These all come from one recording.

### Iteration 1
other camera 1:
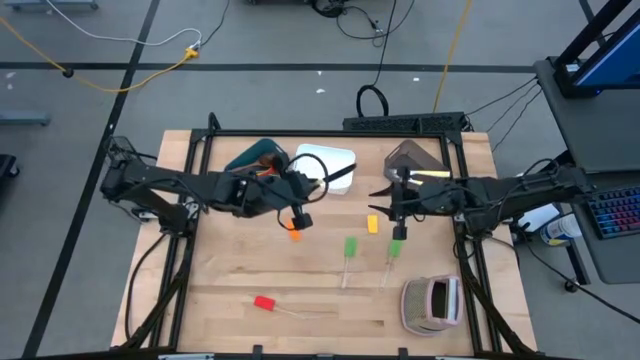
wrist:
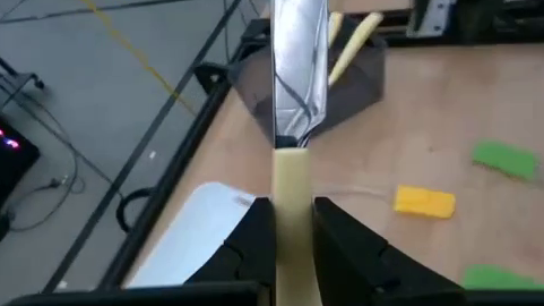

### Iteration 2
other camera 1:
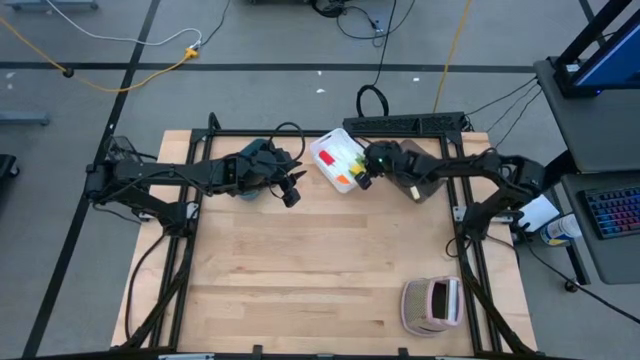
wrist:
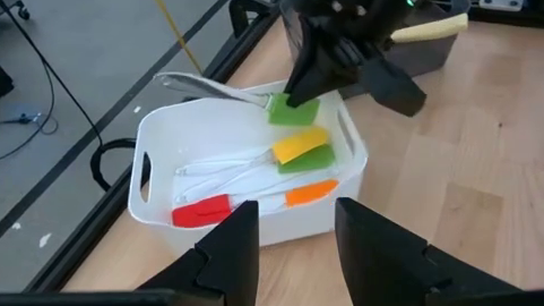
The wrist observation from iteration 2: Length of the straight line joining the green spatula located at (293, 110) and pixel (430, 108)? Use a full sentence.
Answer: Measured point to point, the green spatula located at (293, 110) and pixel (430, 108) are 0.6 feet apart.
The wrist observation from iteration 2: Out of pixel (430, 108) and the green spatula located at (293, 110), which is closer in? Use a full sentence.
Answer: Comparing pixel (430, 108) with the green spatula located at (293, 110), the nearer to the camera is the green spatula located at (293, 110).
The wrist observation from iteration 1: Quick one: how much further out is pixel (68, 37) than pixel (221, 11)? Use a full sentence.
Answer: Along the optical axis, pixel (68, 37) is offset behind pixel (221, 11) by 2.1 feet.
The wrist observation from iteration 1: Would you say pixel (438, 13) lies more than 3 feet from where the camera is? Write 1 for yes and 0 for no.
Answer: 0
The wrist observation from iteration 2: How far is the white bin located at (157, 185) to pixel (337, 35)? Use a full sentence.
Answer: The white bin located at (157, 185) and pixel (337, 35) are 0.7 feet apart.
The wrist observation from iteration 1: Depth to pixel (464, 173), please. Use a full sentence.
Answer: In camera coordinates, pixel (464, 173) has a depth of 1.4 feet.
